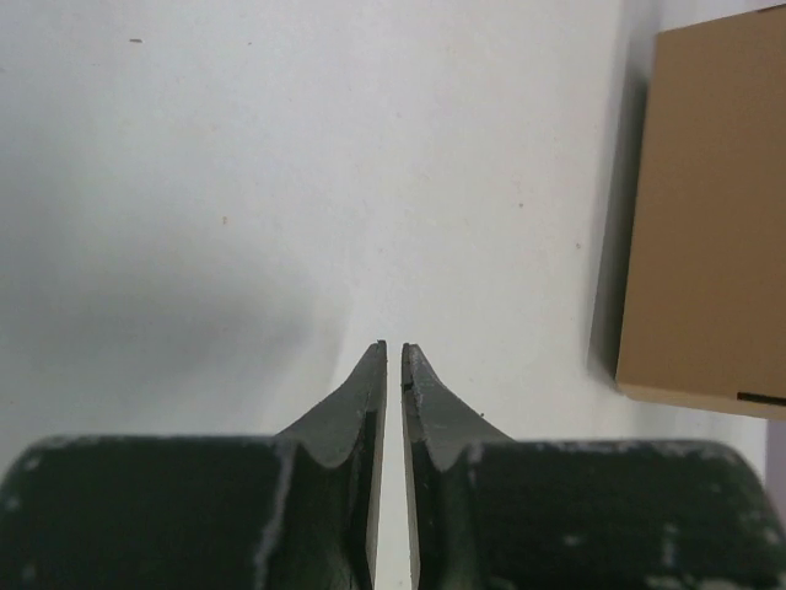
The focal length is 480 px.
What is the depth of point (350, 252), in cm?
18.4
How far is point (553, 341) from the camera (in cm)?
27.4
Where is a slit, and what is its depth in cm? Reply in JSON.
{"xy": [743, 396], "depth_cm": 26.2}
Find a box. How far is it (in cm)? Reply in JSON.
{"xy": [703, 344], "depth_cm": 28.1}
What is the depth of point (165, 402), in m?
0.139
